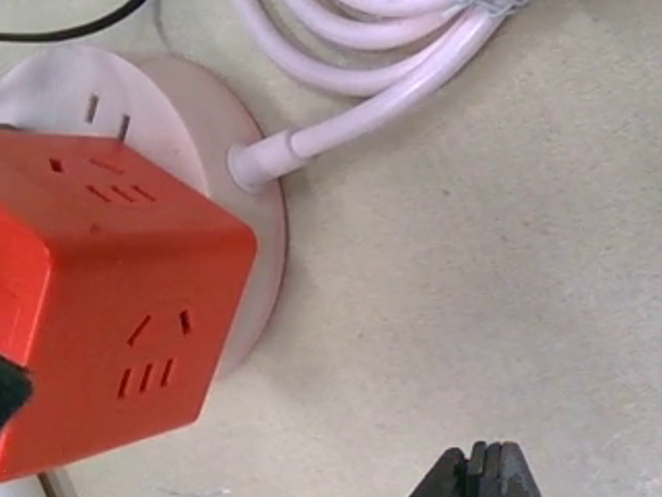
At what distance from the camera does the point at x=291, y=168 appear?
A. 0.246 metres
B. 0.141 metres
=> A. 0.246 metres
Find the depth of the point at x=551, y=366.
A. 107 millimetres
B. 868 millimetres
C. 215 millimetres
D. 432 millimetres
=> C. 215 millimetres
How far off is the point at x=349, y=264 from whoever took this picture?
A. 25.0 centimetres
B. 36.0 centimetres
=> A. 25.0 centimetres
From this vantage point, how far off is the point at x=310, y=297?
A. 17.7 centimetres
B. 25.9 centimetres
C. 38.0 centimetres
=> B. 25.9 centimetres
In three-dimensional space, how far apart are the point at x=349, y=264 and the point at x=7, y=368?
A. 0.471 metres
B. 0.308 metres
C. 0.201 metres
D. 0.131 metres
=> D. 0.131 metres
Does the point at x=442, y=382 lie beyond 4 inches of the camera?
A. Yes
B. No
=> A. Yes
